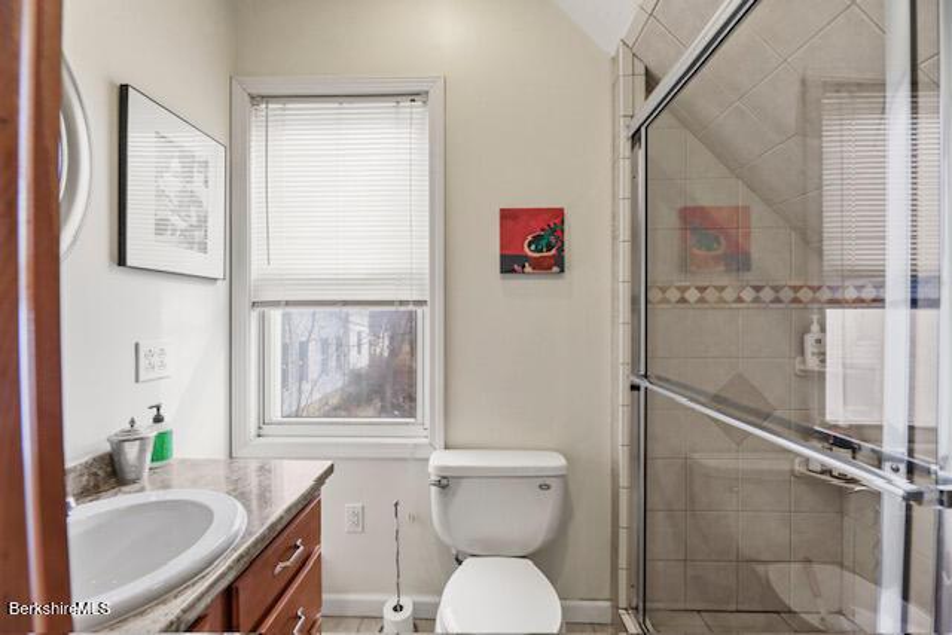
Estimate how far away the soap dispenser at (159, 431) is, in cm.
122.9
